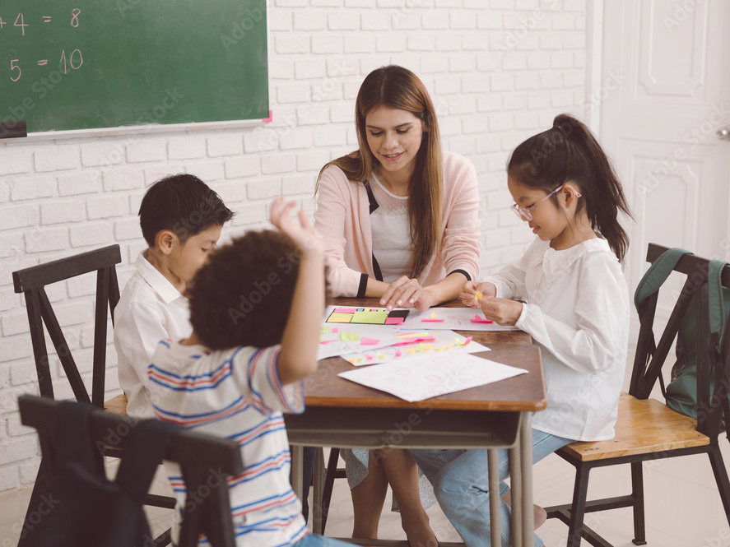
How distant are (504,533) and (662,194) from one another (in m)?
2.53

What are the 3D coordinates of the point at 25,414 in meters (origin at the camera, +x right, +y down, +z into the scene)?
(-0.44, 0.18, 1.05)

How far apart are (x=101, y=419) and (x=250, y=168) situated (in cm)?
211

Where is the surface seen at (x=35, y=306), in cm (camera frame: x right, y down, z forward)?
(-75, 8, 185)

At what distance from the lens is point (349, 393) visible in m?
1.43

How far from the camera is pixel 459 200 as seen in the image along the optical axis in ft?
7.63

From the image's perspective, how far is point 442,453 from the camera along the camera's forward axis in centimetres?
186

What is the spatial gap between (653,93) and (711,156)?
0.44 m

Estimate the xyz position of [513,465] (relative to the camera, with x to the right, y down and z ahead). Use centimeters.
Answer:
(28, 37, 156)

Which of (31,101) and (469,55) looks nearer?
(31,101)

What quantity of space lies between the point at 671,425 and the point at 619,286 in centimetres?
39

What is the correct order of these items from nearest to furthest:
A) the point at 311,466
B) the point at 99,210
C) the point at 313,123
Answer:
1. the point at 311,466
2. the point at 99,210
3. the point at 313,123

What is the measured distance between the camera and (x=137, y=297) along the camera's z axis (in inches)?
67.0

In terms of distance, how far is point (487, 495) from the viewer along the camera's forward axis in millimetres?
1732

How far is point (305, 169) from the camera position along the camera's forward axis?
3200 mm

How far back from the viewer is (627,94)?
3.96 meters

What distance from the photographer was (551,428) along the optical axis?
176 centimetres

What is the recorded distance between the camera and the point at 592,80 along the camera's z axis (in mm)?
4128

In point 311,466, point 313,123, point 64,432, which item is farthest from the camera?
point 313,123

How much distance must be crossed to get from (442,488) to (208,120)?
167 cm

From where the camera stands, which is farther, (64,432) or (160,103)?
(160,103)

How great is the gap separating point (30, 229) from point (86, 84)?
0.49 metres

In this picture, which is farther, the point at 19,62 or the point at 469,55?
the point at 469,55
